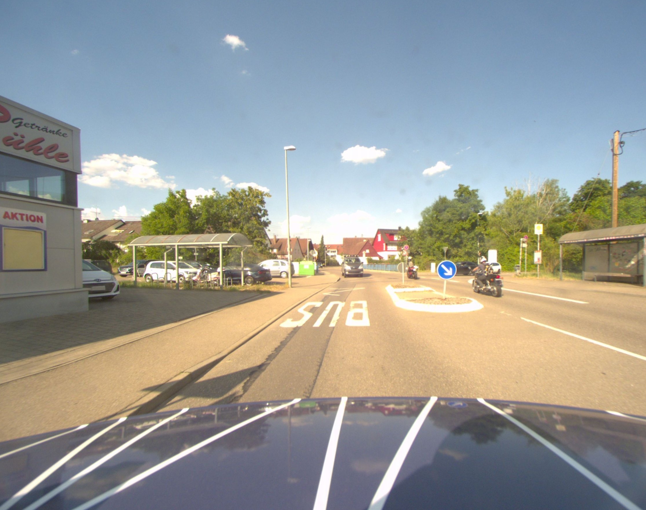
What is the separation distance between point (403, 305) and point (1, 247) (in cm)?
976

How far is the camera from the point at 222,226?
37284 millimetres

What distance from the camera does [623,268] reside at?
11.7m

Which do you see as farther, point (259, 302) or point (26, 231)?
point (259, 302)

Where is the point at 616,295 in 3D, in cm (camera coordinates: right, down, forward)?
(1151, 156, 931)

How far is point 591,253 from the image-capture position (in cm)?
1323

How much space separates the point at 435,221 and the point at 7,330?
38.8m

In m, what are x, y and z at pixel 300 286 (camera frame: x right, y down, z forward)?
(-1.33, 2.08, 17.28)

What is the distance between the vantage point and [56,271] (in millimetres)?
6940

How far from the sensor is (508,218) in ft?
138

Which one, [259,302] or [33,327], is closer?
[33,327]

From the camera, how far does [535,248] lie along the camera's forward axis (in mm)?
15878

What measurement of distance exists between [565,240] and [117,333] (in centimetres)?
1951

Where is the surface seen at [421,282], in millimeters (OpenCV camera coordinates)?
(7299, 2020, 18616)

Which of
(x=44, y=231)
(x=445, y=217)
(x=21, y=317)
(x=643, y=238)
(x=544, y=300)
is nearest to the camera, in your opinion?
(x=21, y=317)

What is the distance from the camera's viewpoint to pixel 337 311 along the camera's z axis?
8.76 meters

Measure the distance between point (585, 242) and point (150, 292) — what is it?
21.5 m

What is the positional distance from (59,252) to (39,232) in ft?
1.90

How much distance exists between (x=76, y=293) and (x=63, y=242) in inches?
51.3

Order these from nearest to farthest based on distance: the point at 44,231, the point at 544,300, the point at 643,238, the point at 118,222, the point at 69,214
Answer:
1. the point at 44,231
2. the point at 69,214
3. the point at 544,300
4. the point at 643,238
5. the point at 118,222

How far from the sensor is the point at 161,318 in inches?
306

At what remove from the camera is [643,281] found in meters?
9.79

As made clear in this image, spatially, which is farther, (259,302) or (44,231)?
(259,302)
